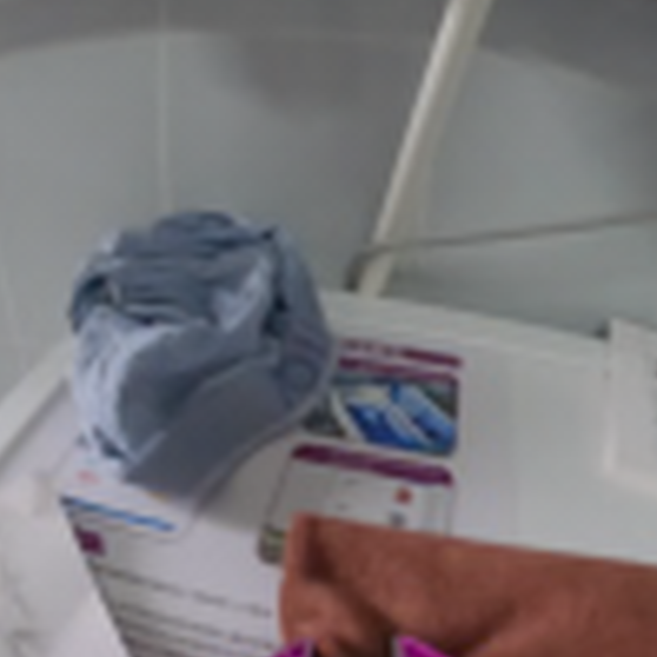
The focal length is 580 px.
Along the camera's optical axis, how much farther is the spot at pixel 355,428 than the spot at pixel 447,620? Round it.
Roughly 12cm
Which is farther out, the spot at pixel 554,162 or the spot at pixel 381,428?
The spot at pixel 554,162
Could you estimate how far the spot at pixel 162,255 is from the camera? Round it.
Roughly 35cm
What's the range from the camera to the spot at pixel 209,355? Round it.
Roughly 28cm
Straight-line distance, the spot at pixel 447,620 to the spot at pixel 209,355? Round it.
Roughly 17cm
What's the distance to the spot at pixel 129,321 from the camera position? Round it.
Roughly 31cm
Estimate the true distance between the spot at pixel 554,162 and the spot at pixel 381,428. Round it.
Roughly 23cm
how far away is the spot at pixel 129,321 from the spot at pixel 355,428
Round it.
Roughly 14cm
